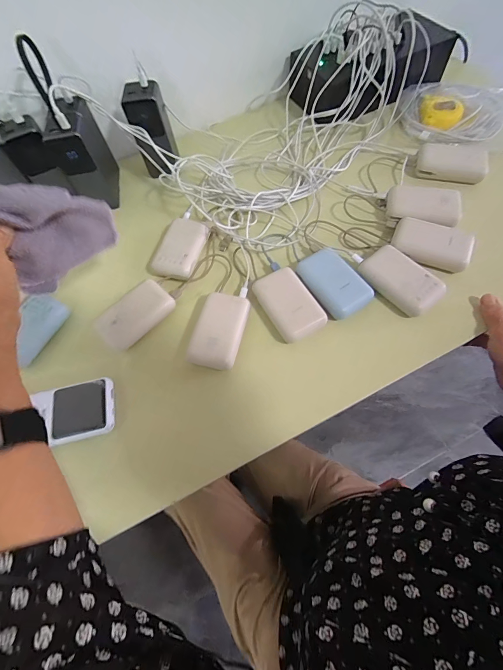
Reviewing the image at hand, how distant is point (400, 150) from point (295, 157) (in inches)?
7.21

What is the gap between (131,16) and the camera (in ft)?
1.511

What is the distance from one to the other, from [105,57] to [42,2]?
90 mm

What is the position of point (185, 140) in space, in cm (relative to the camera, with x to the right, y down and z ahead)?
(-12.8, -37.7, 59.6)

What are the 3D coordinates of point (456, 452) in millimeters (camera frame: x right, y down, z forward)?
(668, 385, 1004)

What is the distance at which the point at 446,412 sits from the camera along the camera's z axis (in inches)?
42.50

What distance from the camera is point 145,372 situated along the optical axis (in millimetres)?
410

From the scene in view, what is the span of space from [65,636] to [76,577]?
0.120 ft

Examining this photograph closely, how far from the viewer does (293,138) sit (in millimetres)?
586

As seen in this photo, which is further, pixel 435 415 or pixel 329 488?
pixel 435 415

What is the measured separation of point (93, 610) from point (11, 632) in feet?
0.137

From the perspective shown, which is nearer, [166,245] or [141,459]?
[141,459]

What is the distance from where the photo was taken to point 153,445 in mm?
375

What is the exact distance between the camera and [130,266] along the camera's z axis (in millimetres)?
496

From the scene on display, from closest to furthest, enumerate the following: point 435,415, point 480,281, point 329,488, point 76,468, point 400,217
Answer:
1. point 76,468
2. point 400,217
3. point 329,488
4. point 480,281
5. point 435,415

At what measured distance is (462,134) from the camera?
1.744ft

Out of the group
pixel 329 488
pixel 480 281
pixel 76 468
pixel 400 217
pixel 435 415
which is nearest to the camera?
pixel 76 468

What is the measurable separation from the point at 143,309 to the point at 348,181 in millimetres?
397

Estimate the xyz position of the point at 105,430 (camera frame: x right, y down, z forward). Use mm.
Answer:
(-173, 114, 365)

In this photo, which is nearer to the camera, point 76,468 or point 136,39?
point 76,468

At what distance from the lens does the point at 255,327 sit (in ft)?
1.442

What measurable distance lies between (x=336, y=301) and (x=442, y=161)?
0.324 metres

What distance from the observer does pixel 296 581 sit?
40.0cm
